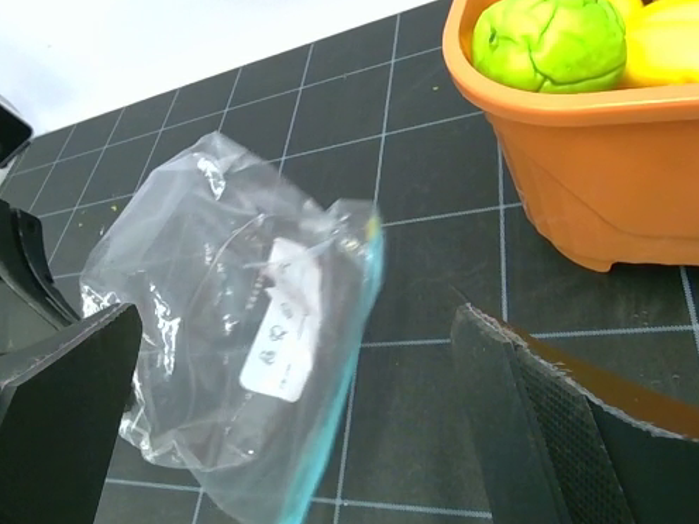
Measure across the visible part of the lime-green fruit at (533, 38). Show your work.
Actual span: about 6.6 cm
Opposite edges: (474, 38), (623, 38)
Span in pixels = 623 - 474 = 149 px
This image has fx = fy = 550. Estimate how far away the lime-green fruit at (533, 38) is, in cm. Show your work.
Distance from the camera = focal length * actual span / span in pixels = 550 * 6.6 / 149 = 24.4 cm
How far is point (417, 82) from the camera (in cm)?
53.3
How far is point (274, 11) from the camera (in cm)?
65.6
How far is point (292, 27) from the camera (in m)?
0.664
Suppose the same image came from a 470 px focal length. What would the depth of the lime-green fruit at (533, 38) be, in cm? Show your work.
Distance from the camera = focal length * actual span / span in pixels = 470 * 6.6 / 149 = 20.8 cm
